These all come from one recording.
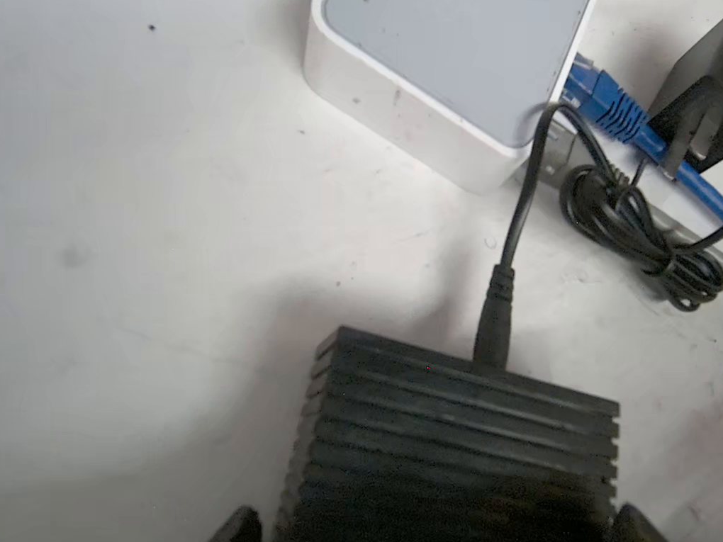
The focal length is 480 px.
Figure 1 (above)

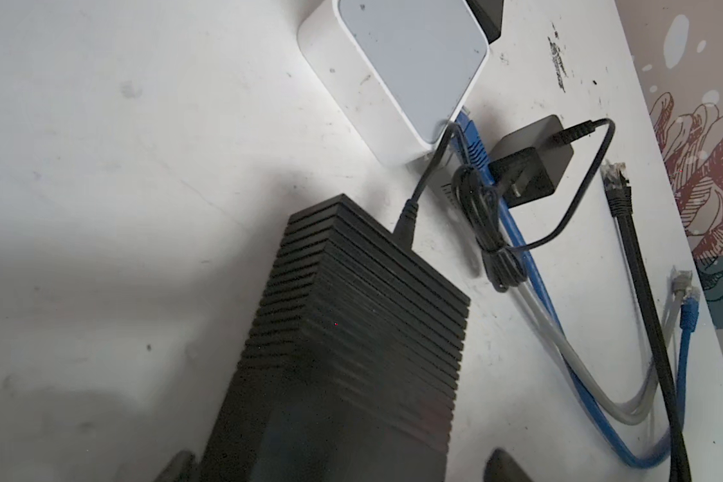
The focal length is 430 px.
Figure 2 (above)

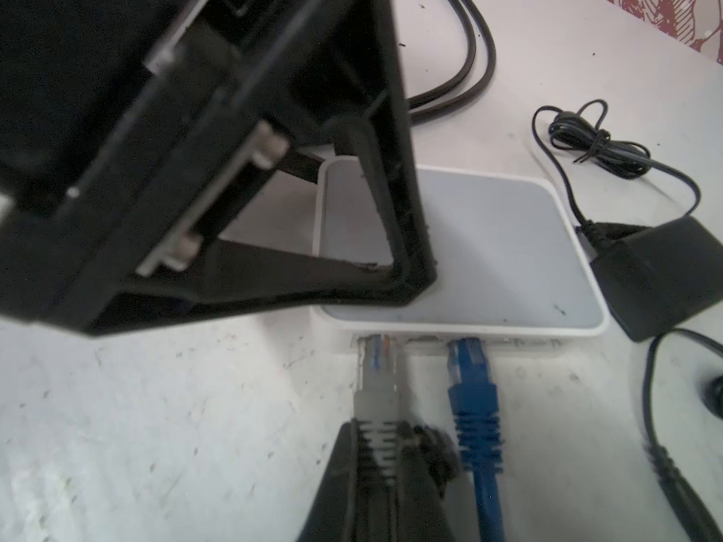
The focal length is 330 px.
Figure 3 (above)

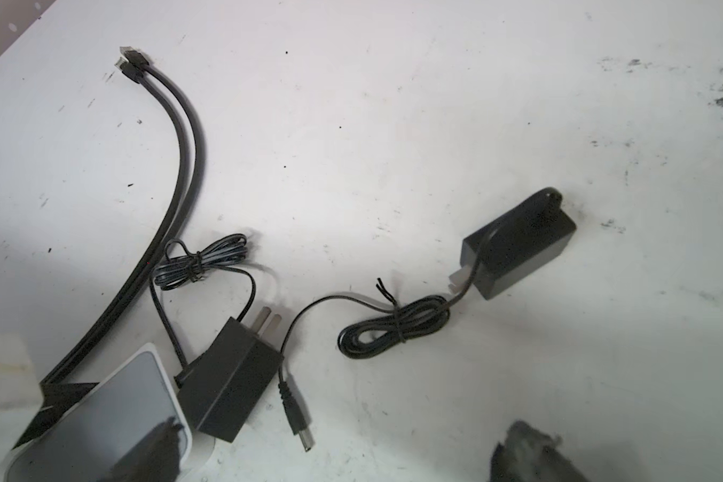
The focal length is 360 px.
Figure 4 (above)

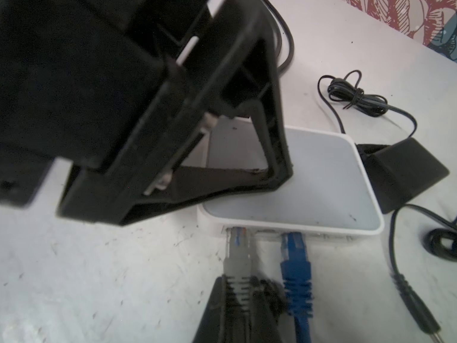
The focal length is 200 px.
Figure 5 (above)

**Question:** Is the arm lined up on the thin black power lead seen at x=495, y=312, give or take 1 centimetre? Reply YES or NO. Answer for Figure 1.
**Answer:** NO

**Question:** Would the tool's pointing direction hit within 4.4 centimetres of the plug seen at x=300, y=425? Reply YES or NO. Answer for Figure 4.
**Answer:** NO

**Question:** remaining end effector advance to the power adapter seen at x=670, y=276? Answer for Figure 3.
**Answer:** 5 centimetres

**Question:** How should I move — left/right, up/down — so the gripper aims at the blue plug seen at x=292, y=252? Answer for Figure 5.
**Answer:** right: 3 centimetres, then up: 1 centimetre

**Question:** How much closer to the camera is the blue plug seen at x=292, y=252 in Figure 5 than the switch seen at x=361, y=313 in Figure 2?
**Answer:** 2 centimetres

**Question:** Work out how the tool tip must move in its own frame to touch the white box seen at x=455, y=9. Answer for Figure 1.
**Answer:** right: 1 centimetre, then up: 9 centimetres, then forward: 9 centimetres

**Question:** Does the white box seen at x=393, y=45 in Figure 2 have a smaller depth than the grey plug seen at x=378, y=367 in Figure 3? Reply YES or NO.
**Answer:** NO

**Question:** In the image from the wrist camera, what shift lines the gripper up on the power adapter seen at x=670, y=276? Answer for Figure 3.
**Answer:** right: 11 centimetres, then up: 2 centimetres

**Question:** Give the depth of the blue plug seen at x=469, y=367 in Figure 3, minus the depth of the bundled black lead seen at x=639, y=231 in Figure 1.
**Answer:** -3 centimetres

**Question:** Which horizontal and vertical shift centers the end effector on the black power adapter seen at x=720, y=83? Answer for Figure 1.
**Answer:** right: 9 centimetres, then up: 7 centimetres

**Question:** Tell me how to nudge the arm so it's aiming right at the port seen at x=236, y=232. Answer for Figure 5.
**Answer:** right: 0 centimetres, then up: 2 centimetres

